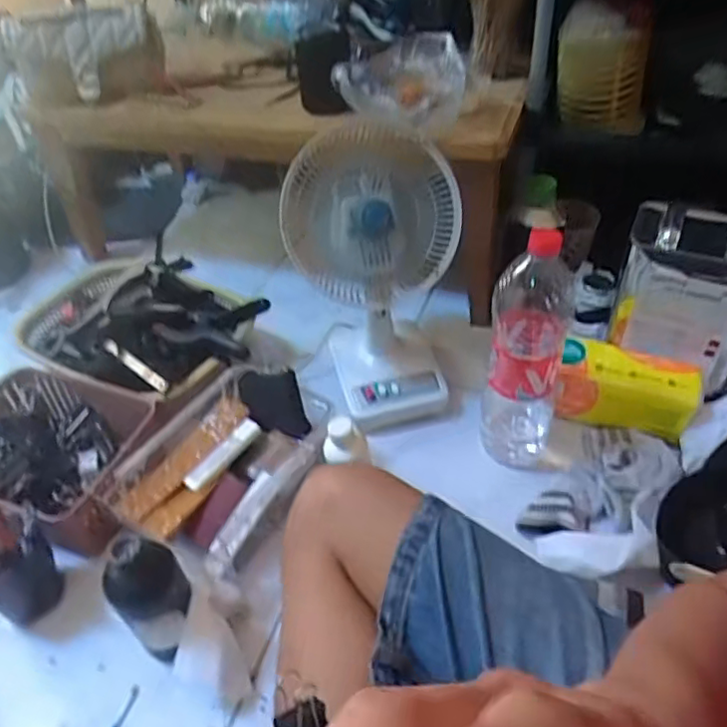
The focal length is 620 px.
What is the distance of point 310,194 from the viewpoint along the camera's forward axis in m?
0.747

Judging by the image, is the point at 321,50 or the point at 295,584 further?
the point at 321,50

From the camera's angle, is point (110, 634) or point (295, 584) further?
point (110, 634)

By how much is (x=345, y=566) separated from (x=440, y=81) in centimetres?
59.0

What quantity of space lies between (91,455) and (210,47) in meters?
0.790

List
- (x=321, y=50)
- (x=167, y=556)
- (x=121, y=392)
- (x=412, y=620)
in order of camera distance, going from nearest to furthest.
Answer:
(x=412, y=620), (x=167, y=556), (x=321, y=50), (x=121, y=392)

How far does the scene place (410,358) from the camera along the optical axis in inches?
36.16

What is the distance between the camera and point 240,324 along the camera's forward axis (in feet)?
3.036

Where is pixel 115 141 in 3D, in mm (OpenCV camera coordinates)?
(-386, -344, 969)

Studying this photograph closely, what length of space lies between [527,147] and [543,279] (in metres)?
0.261

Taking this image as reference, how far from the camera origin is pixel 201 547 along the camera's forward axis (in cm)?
70.0

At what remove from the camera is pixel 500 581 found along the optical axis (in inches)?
19.53

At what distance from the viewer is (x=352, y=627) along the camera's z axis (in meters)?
0.526

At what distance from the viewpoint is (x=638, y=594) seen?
606 mm

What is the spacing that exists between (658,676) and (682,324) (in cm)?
61.9

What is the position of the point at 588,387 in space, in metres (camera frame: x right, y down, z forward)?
(0.281, 0.031, 0.780)

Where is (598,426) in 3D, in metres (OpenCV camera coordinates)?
(0.310, 0.084, 0.824)

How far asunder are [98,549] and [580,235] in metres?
0.862

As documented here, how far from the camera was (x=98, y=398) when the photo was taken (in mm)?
838

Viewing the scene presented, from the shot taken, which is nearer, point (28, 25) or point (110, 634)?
point (110, 634)

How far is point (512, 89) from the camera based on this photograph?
1.049 m

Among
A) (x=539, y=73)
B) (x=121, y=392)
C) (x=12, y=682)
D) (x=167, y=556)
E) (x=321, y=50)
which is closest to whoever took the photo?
(x=167, y=556)

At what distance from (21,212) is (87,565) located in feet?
2.220
